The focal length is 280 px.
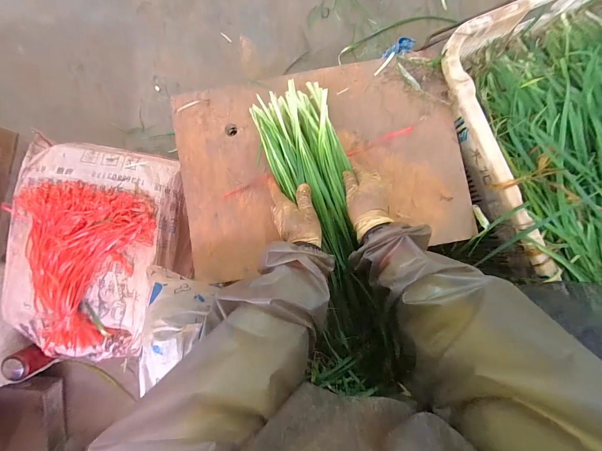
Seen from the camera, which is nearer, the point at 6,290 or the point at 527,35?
the point at 527,35

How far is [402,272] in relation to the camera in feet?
1.18

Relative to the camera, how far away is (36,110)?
878mm

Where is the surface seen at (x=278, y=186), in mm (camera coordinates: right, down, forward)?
(-38, -65, 469)

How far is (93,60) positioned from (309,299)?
1.09 meters

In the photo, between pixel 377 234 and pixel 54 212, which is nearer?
pixel 377 234

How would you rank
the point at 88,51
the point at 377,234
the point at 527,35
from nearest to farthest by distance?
the point at 377,234, the point at 527,35, the point at 88,51

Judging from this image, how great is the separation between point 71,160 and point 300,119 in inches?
23.06

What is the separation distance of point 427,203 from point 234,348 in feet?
1.32

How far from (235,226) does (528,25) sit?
69.2 cm

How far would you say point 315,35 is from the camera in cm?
85.0

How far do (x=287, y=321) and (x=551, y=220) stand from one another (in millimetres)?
481

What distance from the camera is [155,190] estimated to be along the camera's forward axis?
2.114ft

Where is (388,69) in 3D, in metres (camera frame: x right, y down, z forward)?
(0.165, -0.294, 0.532)

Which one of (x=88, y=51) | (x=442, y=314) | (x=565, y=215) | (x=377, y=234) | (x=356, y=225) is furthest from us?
(x=88, y=51)

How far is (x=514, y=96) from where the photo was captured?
538mm

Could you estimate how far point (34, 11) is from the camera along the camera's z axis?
89.7 centimetres

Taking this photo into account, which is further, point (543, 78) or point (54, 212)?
point (54, 212)

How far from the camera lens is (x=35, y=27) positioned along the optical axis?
2.947 ft

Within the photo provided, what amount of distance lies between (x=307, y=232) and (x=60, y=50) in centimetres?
109.2

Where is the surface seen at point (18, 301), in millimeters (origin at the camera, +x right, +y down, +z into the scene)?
(-654, 175, 650)

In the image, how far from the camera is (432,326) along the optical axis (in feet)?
1.08

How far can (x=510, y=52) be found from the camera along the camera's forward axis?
556mm
